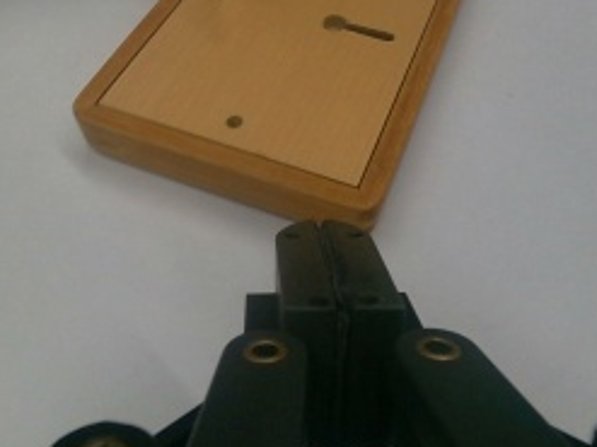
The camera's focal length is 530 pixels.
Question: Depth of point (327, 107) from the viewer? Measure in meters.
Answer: It's roughly 0.197 meters from the lens.

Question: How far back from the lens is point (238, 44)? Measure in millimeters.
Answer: That's 214 millimeters.

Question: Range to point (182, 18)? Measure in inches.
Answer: About 8.8 inches.

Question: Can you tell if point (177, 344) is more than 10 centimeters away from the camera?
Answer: yes

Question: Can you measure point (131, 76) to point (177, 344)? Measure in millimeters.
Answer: Around 106 millimeters, point to point.

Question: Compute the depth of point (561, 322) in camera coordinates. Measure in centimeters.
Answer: Depth: 17.7 centimeters.

